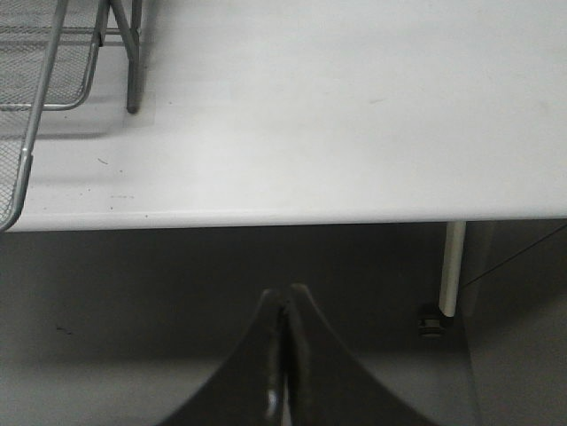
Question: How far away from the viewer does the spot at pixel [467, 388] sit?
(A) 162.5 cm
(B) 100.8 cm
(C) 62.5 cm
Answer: B

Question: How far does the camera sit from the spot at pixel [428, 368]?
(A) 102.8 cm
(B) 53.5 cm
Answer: A

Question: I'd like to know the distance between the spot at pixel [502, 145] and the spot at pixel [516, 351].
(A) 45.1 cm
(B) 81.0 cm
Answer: A

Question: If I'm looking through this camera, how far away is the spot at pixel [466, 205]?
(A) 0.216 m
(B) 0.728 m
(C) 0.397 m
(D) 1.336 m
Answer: C

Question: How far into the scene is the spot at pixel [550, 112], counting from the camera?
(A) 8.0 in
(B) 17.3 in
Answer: B

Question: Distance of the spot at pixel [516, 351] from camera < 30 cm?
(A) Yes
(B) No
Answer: B

